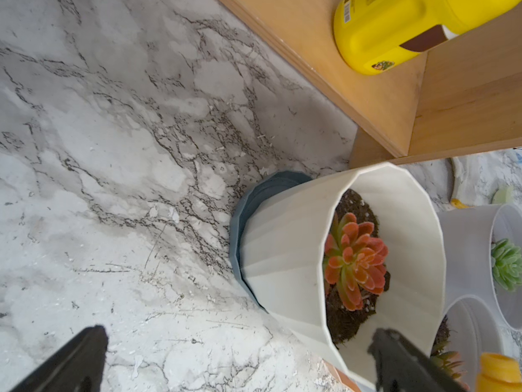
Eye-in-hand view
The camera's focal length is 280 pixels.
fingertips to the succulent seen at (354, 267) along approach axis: 3.5 in.
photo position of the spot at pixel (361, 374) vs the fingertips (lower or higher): Lower.
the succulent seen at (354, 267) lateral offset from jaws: Right by 3.1 in.
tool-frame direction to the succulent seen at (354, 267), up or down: Down.
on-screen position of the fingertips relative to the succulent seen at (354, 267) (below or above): Below.
